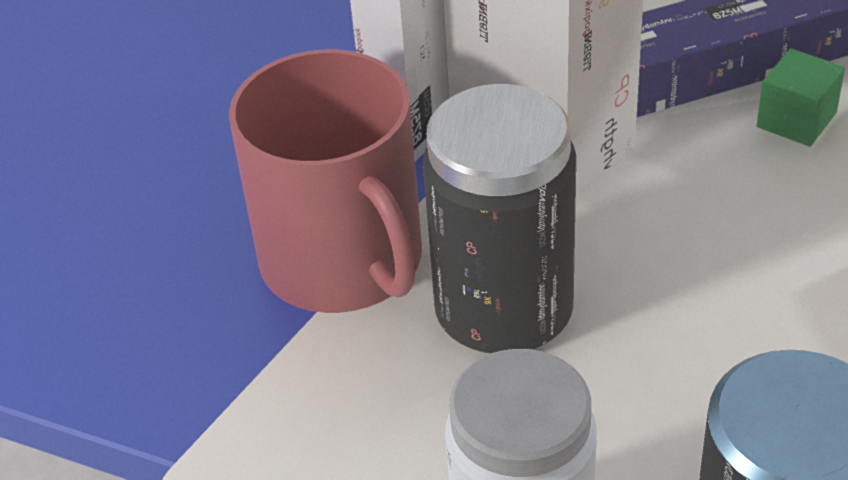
If I drew a straight line from the block at <800, 97> to the jar at <501, 217>, how long would it be? Answer: 0.247 m
If I drew a straight line from the spot at <159, 353> to the spot at <487, 470>, how long would it be? Answer: 0.247 m
If I drew a straight line from the mug at <331, 200> to the spot at <344, 31>, how long would it be? Answer: 0.263 m
If I drew a straight line from the spot at <772, 413> to the spot at <518, 129>, how long would it be? Answer: 0.185 m
